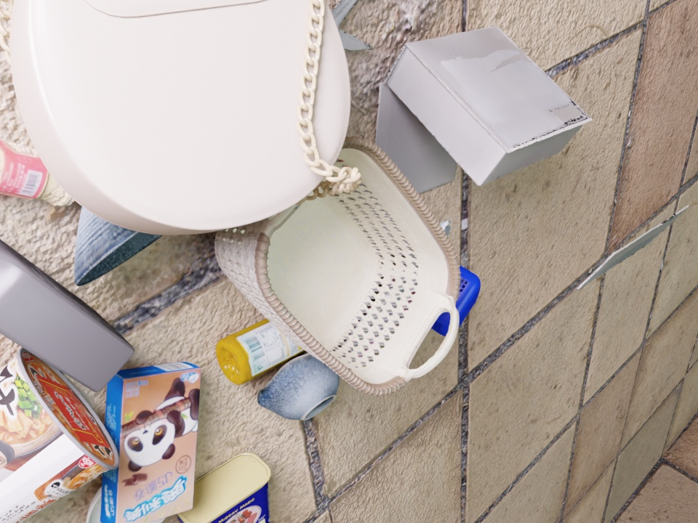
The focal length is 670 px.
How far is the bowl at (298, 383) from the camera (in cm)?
78.0
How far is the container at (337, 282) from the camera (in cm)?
65.2
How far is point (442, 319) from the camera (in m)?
0.814
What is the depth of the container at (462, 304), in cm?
92.0
